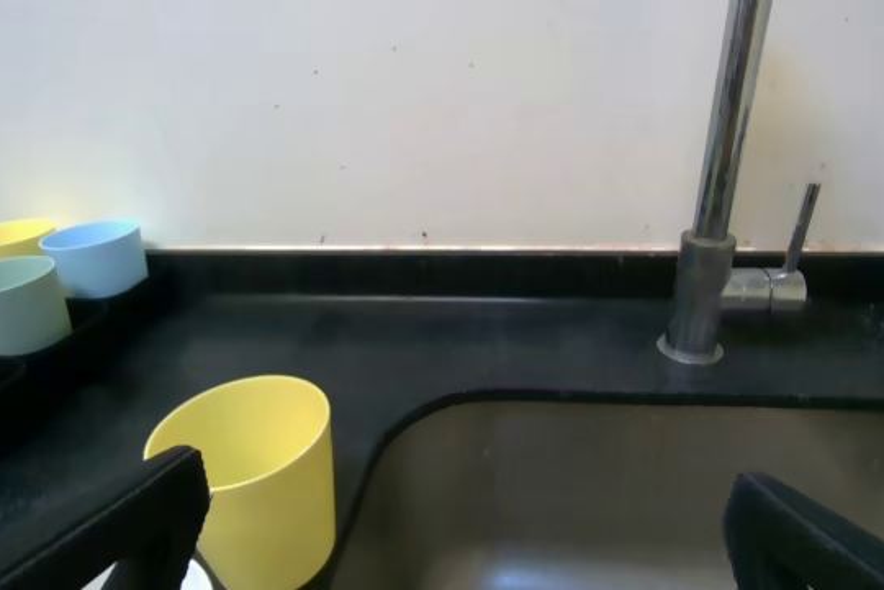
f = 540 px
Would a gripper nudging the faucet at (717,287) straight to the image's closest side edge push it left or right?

right

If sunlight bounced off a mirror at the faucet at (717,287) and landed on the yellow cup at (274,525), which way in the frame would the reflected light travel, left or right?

left

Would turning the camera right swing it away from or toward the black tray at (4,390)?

away from

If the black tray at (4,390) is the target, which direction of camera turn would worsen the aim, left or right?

right

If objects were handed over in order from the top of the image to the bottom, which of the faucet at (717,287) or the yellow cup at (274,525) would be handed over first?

the faucet

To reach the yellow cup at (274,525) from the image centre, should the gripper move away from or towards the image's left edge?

towards

